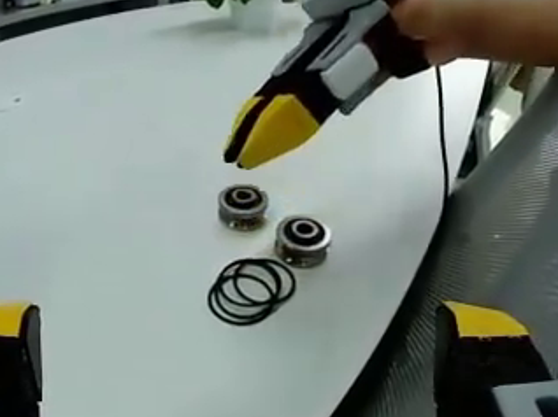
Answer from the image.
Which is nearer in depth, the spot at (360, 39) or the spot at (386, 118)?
the spot at (360, 39)
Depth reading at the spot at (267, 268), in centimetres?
27.0 cm
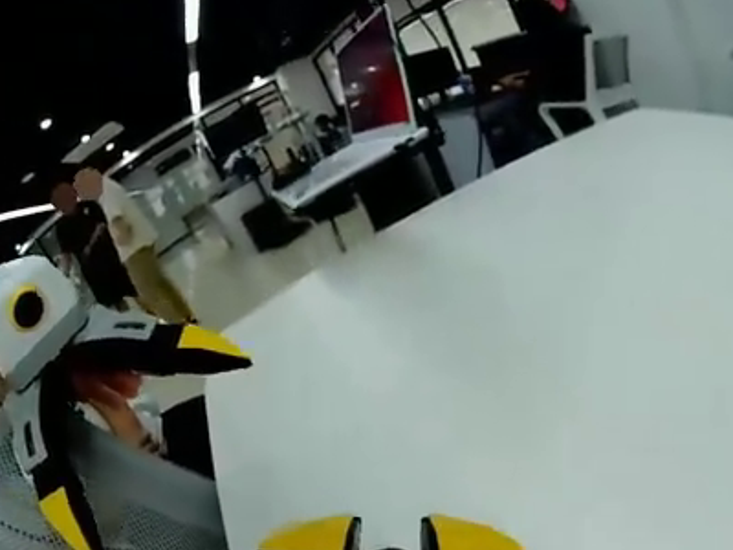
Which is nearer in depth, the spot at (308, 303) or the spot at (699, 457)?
the spot at (699, 457)
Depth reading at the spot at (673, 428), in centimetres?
16.0 cm
